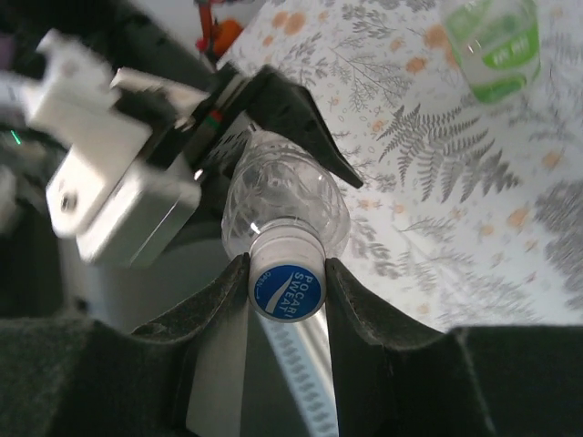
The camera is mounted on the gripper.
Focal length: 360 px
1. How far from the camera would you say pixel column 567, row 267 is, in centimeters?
29.0 cm
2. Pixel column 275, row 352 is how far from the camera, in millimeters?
441 mm
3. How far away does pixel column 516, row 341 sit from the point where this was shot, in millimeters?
34 mm
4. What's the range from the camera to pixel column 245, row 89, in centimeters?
15.0 cm
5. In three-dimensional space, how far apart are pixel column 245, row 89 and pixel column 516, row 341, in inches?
5.5 in
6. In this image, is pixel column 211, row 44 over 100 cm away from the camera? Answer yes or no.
no
